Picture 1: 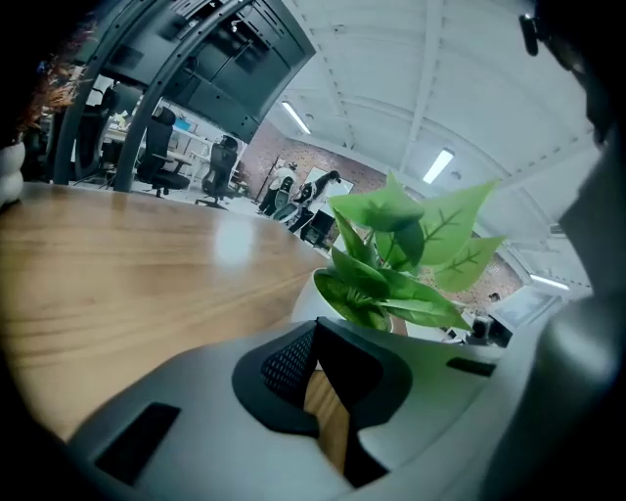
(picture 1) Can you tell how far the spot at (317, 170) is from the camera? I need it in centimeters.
~347.2 cm
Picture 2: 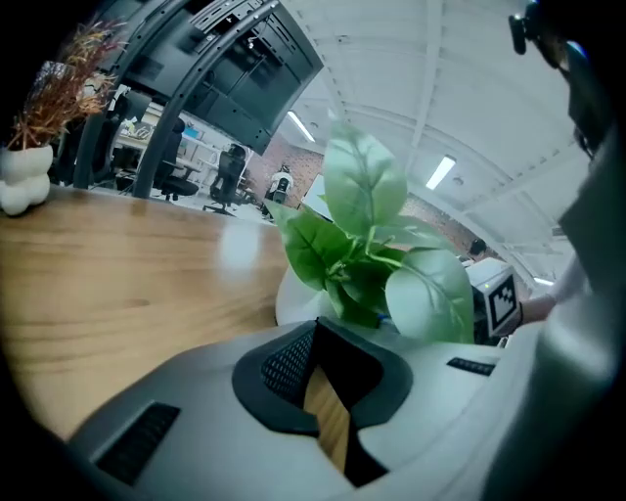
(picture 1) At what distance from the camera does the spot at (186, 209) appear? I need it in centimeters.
~27.4 cm
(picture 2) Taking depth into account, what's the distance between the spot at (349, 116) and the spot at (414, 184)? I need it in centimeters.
~206.1 cm
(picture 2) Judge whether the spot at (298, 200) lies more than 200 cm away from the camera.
yes
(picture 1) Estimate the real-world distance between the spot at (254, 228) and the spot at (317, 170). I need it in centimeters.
~363.7 cm
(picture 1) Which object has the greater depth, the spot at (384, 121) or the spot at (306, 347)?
the spot at (384, 121)
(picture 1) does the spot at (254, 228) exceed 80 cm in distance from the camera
no
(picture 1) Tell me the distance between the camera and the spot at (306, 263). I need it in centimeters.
~38.1 cm
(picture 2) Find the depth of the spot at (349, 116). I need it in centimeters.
~222.5 cm
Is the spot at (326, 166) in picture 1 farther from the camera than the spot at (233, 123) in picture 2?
yes
